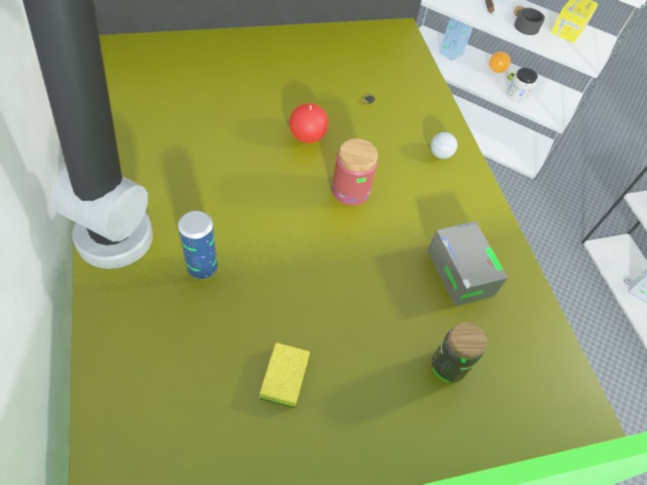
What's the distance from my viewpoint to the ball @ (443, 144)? Depth: 114.1 centimetres.
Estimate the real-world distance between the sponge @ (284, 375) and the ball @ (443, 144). I get 58.2 centimetres.
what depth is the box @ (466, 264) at The camera is 95.5 centimetres from the box @ (466, 264).
